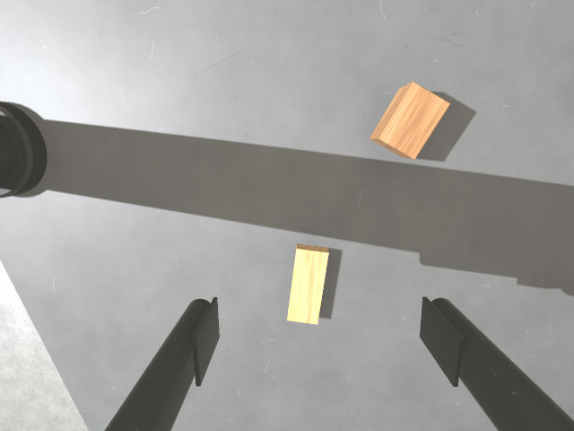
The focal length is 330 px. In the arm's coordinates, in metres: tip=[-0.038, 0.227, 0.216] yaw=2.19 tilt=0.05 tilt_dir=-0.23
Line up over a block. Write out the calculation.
Block: at (308, 283)
Going straight down, the gripper lands at: (311, 226)
Error right in the image ≈ -0.004 m
Error up in the image ≈ -0.052 m
Image right, in the arm's axes = (cos(yaw), sin(yaw)) = (cos(2.19), sin(2.19)) = (-0.580, 0.814)
Image up, in the arm's axes = (-sin(yaw), cos(yaw)) = (-0.814, -0.580)
Move = error right × image right + error up × image up = -0.004 × (-0.580, 0.814) + (-0.052) × (-0.814, -0.580) = (0.045, 0.027) m
Goal = tip + move = (-0.038, 0.227) + (0.045, 0.027) = (0.007, 0.254) m
Distance to move = √(0.045² + 0.027²) = 0.052 m
Lined up before the move (within 0.02 m)? 0.052 ≥ 0.02, so no
